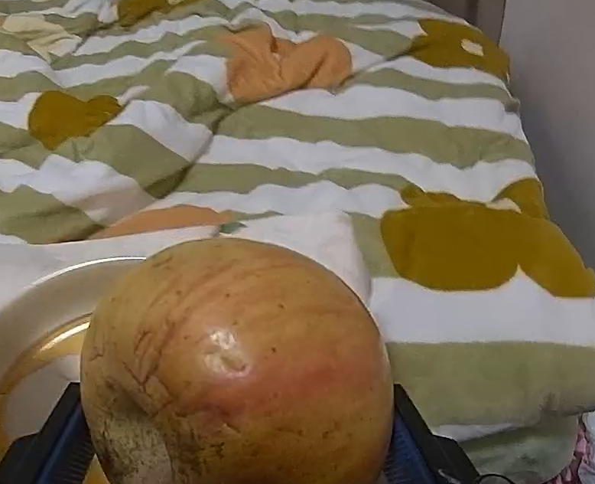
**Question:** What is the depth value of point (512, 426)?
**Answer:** 38 cm.

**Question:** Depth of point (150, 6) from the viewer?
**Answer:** 93 cm.

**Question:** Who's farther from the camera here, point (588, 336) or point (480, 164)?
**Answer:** Point (480, 164).

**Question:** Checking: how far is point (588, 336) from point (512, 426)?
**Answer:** 11 cm.

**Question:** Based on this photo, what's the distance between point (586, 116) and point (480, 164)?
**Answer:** 31 cm.

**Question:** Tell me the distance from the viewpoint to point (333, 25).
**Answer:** 86 cm.

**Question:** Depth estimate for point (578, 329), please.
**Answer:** 36 cm.

